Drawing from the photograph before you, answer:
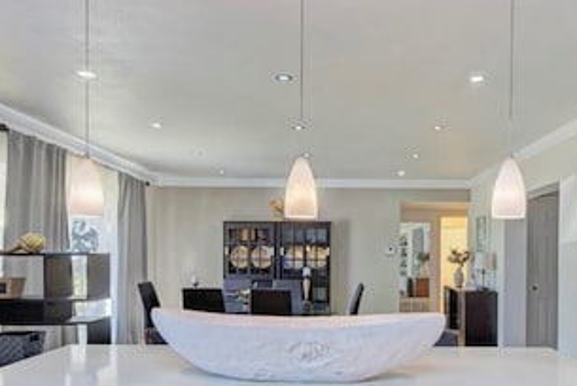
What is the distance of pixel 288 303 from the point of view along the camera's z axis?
15.2 ft

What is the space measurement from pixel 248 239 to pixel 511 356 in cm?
592

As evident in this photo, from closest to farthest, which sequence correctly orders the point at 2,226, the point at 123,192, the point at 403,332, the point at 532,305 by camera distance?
1. the point at 403,332
2. the point at 2,226
3. the point at 532,305
4. the point at 123,192

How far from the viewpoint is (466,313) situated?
21.0ft

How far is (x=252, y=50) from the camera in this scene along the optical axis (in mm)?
3019

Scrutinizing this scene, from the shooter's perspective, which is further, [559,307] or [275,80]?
[559,307]

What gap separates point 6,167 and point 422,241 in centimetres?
735

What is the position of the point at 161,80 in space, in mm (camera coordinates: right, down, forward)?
(-775, -676, 3590)

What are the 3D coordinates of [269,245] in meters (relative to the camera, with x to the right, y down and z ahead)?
(-0.25, 0.78, 7.80)

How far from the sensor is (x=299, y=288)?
6941 mm

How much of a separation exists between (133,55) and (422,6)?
1596 millimetres

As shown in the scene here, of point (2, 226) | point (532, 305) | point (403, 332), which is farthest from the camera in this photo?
point (532, 305)

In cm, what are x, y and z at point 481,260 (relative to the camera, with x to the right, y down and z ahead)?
(253, 89, 686)

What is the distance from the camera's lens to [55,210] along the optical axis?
16.4ft

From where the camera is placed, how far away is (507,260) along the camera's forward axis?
6.00 meters

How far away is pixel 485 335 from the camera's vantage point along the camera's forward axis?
642 centimetres

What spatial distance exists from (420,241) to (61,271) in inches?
296

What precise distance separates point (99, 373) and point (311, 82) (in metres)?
2.28

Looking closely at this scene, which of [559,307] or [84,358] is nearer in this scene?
[84,358]

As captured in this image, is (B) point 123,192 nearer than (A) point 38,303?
No

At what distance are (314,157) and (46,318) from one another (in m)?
3.42

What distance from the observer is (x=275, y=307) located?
463 cm

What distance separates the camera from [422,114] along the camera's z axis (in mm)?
4238
